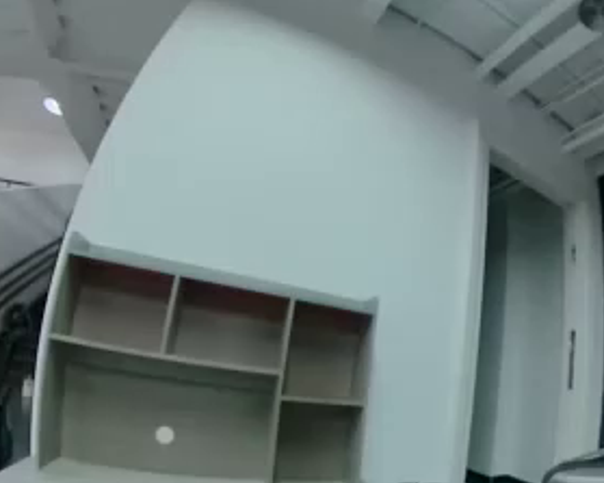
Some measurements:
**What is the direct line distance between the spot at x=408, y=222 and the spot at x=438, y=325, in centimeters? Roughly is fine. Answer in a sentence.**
A straight line from the spot at x=408, y=222 to the spot at x=438, y=325 would be 41 cm long.

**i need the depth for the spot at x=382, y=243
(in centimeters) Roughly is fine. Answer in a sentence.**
The distance from the camera to the spot at x=382, y=243 is 115 cm.

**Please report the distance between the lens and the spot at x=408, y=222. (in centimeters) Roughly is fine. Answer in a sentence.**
Seen from the camera, the spot at x=408, y=222 lies at a depth of 120 cm.

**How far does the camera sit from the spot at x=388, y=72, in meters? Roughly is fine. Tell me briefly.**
The spot at x=388, y=72 sits 1.42 m from the camera.

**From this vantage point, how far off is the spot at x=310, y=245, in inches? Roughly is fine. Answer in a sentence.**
Along the camera's viewing axis, the spot at x=310, y=245 is 43 in out.

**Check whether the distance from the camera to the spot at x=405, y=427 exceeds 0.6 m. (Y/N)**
Y

